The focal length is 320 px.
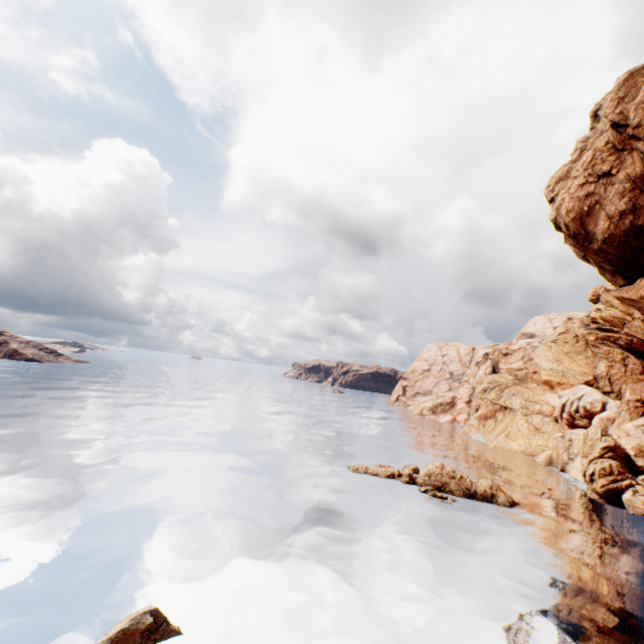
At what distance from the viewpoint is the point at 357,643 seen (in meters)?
13.7

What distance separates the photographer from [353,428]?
2518 inches

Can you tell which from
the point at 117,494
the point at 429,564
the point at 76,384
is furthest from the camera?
the point at 76,384

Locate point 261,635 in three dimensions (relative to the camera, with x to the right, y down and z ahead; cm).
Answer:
(-256, 1316, 1352)

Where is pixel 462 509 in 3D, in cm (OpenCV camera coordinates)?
(1299, 1737, 2980)

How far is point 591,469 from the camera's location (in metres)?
38.5

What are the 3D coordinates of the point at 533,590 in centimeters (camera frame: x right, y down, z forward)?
(1254, 1588, 1906)

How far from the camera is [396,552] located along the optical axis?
69.4ft

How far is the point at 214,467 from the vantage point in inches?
1273

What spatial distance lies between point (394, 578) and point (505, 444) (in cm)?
5518

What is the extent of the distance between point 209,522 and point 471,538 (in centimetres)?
1931

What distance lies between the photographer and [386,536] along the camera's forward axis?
75.6ft

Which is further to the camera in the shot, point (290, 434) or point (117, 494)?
point (290, 434)

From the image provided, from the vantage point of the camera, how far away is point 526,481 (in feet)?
138

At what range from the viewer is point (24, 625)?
12570 millimetres

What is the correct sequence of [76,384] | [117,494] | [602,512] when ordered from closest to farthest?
[117,494], [602,512], [76,384]

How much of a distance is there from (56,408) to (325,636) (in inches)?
2081

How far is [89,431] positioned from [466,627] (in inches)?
1665

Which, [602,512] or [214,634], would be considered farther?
[602,512]

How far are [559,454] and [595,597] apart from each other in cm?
3782

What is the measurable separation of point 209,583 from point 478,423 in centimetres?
7323

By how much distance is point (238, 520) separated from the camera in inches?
886

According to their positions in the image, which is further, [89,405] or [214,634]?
[89,405]
